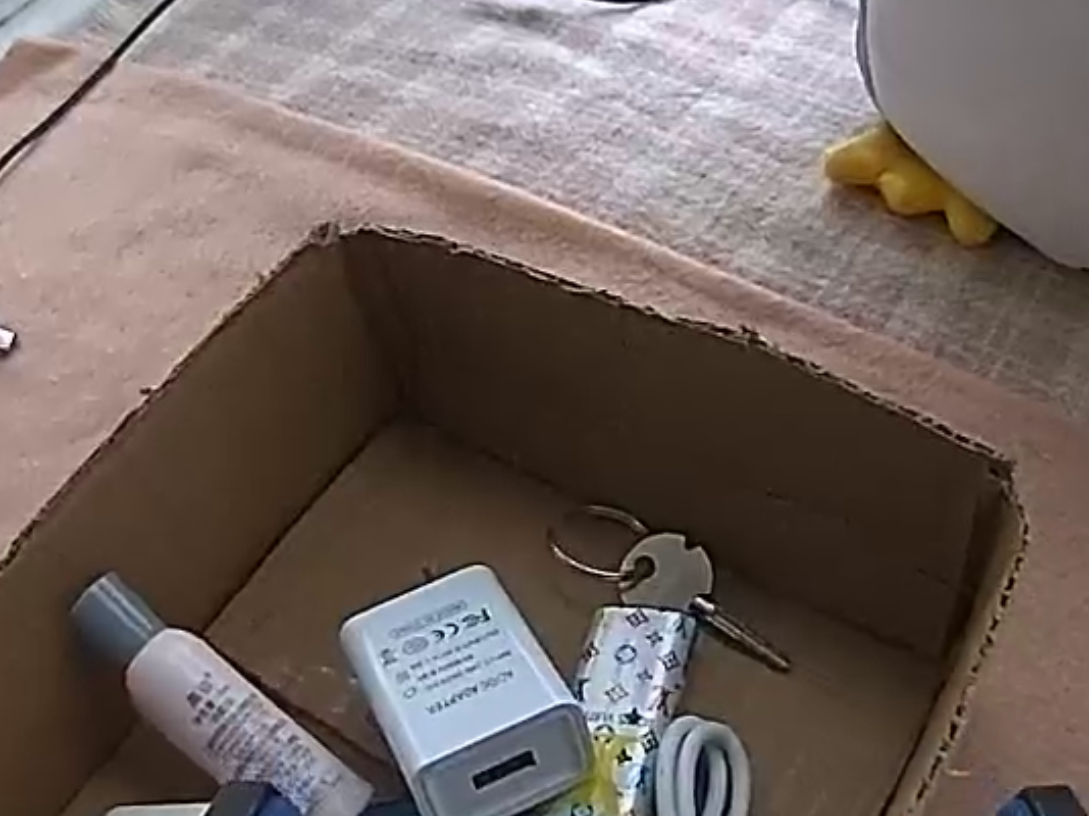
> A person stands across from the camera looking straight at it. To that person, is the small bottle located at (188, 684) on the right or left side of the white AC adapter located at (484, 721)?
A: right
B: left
A
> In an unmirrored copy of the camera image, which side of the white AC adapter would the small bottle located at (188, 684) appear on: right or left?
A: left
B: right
A
